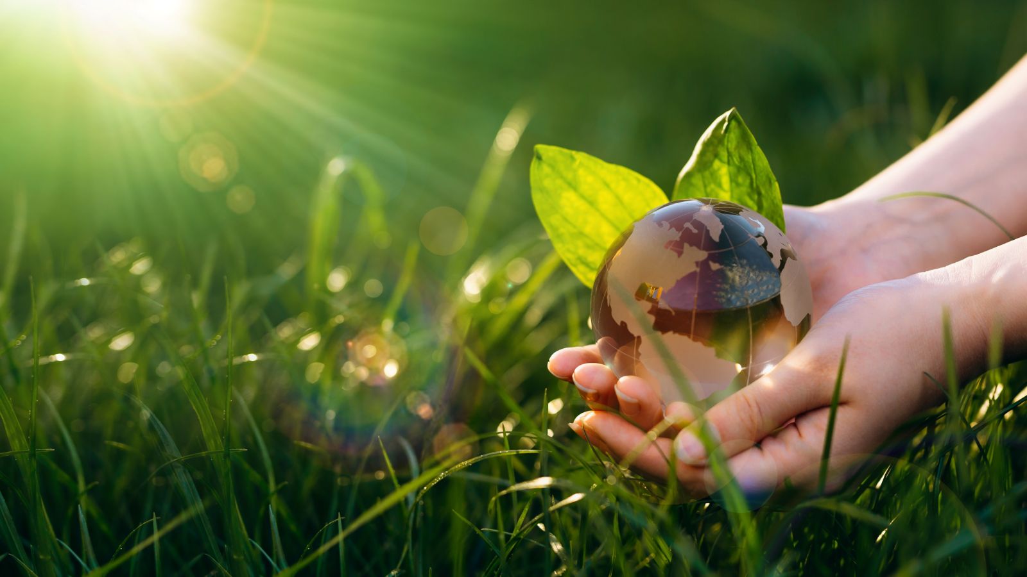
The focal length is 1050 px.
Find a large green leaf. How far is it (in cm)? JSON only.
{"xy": [586, 204], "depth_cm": 42.9}
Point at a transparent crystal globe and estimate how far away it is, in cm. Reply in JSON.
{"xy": [701, 299], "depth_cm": 36.3}
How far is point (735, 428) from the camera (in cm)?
36.1
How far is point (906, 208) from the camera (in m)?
0.52
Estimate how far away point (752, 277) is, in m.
0.36
